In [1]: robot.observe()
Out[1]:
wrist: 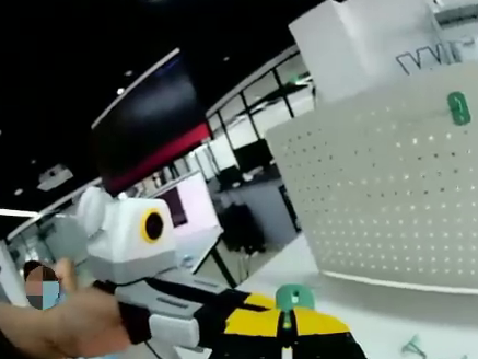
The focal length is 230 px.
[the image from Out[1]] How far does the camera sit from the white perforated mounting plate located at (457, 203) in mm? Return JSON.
{"estimate_mm": 216}
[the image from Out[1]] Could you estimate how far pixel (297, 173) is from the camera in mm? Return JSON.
{"estimate_mm": 458}
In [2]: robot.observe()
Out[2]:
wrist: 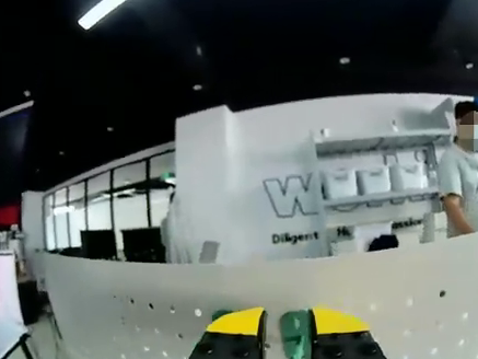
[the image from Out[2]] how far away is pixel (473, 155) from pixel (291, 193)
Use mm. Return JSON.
{"estimate_mm": 1977}
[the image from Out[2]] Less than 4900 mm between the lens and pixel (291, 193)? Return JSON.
{"estimate": true}
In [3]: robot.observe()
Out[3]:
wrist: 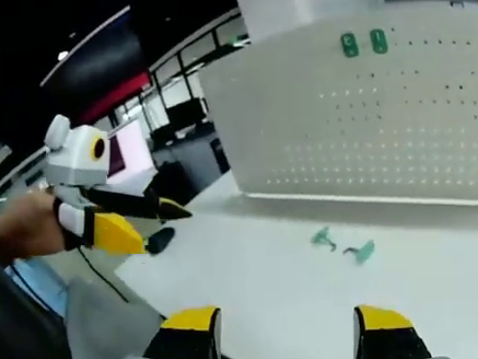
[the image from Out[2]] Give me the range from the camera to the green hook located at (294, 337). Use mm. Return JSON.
{"estimate_mm": 128}
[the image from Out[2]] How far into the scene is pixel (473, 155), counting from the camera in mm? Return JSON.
{"estimate_mm": 739}
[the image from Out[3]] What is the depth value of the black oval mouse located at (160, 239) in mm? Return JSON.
{"estimate_mm": 581}
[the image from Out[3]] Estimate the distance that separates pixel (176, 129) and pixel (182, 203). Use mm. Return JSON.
{"estimate_mm": 975}
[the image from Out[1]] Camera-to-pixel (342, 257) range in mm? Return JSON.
{"estimate_mm": 444}
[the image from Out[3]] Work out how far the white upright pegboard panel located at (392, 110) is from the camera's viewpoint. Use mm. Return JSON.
{"estimate_mm": 321}
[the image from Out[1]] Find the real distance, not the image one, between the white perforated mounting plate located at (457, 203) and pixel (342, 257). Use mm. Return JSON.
{"estimate_mm": 282}
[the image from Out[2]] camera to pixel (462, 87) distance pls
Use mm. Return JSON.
{"estimate_mm": 1779}
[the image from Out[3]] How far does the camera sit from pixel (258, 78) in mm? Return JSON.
{"estimate_mm": 455}
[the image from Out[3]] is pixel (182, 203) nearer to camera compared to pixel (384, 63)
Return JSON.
{"estimate": false}
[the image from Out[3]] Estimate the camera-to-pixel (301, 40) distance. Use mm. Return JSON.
{"estimate_mm": 360}
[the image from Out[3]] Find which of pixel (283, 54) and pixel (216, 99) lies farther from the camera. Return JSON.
{"estimate": "pixel (216, 99)"}
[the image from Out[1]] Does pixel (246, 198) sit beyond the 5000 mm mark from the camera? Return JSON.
{"estimate": false}
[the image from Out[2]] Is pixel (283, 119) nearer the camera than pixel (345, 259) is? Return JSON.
{"estimate": false}
